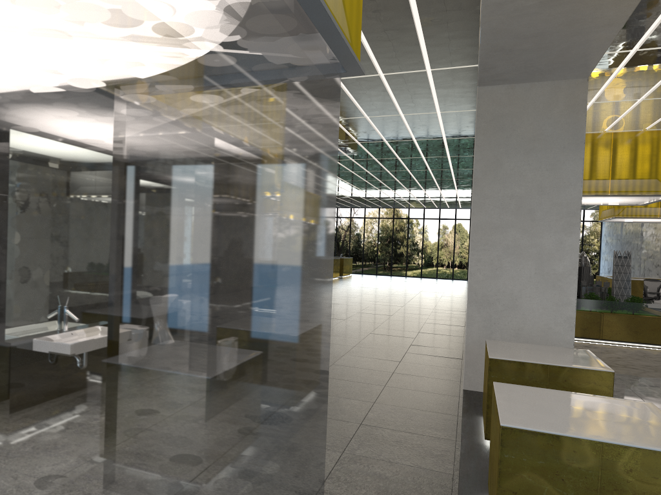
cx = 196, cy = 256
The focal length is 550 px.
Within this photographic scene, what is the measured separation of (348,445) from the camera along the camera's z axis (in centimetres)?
684

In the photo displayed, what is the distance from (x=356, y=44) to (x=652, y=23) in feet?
22.5

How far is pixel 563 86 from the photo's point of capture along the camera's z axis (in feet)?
29.9

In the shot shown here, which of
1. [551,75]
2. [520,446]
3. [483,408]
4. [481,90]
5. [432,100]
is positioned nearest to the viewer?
[520,446]

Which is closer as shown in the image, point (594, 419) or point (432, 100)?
point (594, 419)

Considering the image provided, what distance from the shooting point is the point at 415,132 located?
1622cm

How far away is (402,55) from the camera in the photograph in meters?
9.78

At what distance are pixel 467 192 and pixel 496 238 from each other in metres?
25.5

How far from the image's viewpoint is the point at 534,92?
9.30 metres

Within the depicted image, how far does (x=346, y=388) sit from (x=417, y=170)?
17292 mm

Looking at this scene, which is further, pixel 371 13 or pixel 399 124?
pixel 399 124

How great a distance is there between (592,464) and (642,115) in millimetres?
13189

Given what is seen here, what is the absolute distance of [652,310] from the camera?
15416 mm

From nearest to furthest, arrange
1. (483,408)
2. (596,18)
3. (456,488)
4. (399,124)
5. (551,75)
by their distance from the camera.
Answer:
(456,488)
(596,18)
(483,408)
(551,75)
(399,124)

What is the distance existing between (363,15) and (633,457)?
6591 millimetres

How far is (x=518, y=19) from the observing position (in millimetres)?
6795

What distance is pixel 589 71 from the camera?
8.63m

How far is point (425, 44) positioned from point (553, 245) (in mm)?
3969

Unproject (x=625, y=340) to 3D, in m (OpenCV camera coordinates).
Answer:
(11.97, 2.37, 15.41)

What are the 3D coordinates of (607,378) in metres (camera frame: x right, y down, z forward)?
(4.75, 1.42, 6.38)

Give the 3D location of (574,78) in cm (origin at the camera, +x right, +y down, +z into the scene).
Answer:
(621, -291, 904)

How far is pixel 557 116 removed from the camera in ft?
30.0

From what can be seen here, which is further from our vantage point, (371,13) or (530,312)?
(530,312)
